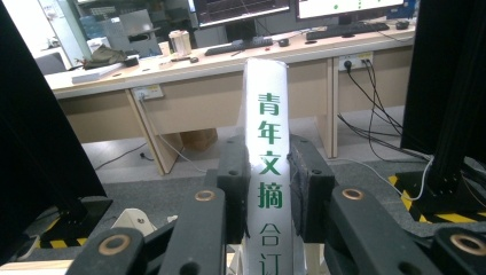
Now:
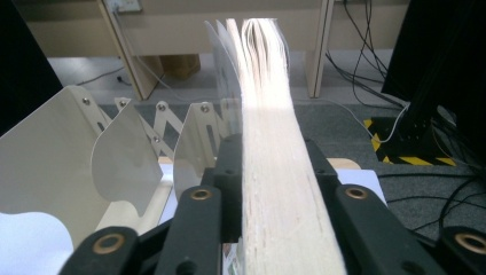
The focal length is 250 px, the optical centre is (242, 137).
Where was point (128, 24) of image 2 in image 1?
[153, 108]
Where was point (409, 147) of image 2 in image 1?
[445, 203]
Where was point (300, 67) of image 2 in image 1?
[314, 128]
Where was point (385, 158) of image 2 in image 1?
[421, 217]
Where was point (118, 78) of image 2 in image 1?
[141, 154]
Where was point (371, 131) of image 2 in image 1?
[399, 188]
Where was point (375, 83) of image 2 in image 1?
[391, 137]
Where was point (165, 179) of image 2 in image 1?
out of view
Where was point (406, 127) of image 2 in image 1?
[435, 182]
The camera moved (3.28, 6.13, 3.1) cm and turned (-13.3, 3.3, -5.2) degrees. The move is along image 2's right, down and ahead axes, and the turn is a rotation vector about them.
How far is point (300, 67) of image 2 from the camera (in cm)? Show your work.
Match in image 1: (314, 128)
Lens distortion: small
Corrected for the turn = (314, 128) rotated by (13.3, -3.3, 5.2) degrees = (304, 75)
Disparity in y = 75 - 67 = 8 px, too small to triangulate
Depth by eye ≈ 196.7 cm
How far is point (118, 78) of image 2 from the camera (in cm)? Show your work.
Match in image 1: (141, 154)
Lens distortion: small
Corrected for the turn = (141, 154) rotated by (13.3, -3.3, 5.2) degrees = (124, 85)
Disparity in y = 85 - 78 = 7 px, too small to triangulate
Depth by eye ≈ 204.4 cm
